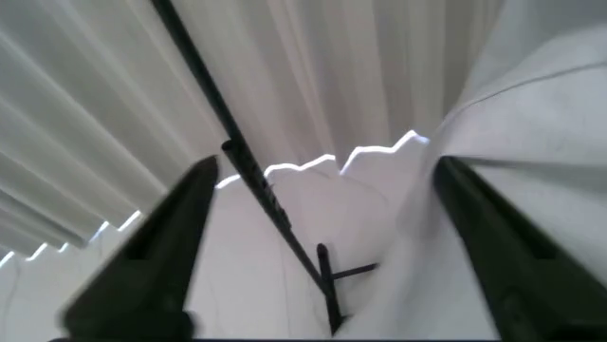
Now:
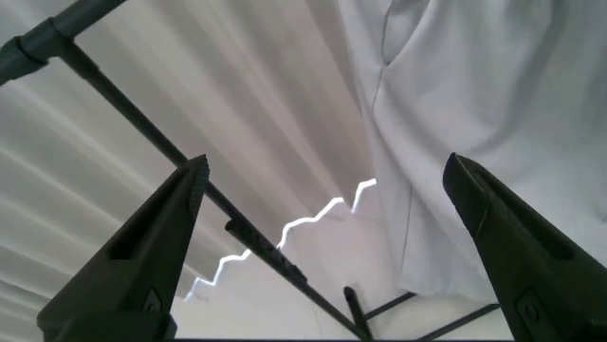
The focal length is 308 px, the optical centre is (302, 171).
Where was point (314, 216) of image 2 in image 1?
[300, 165]
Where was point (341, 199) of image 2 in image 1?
[333, 158]
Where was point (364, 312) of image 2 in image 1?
[333, 271]
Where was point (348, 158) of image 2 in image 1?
[352, 115]
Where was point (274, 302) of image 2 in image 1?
[243, 244]
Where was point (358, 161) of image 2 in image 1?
[362, 122]
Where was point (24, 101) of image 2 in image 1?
out of view
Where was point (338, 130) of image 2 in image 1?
[350, 82]
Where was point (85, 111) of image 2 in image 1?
out of view
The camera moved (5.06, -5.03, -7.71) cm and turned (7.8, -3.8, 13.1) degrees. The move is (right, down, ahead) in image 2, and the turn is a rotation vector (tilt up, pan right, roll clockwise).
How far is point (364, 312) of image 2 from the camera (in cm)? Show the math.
Match in image 1: (333, 271)
Lens distortion: small
Without the rotation = (333, 271) rotated by (-7.8, 3.8, -13.1) degrees = (384, 308)
Disparity in x = 384 - 364 = 20 px
Pixels from centre = 384 - 302 = 82 px
Depth = (focal length * move right - pixels from centre * move ahead) / disparity = (308 * 5.06 - 82 * (-7.71)) / 20 = (1558.48 - (-632.22)) / 20 = 2190.7 / 20 = 109.5 cm
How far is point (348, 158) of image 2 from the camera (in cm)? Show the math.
Match in image 1: (352, 115)
Lens distortion: small
Without the rotation = (352, 115) rotated by (-7.8, 3.8, -13.1) degrees = (363, 145)
Disparity in x = 363 - 348 = 15 px
Pixels from centre = 363 - 302 = 61 px
Depth = (focal length * move right - pixels from centre * move ahead) / disparity = (308 * 5.06 - 61 * (-7.71)) / 15 = (1558.48 - (-470.31)) / 15 = 2028.79 / 15 = 135.3 cm
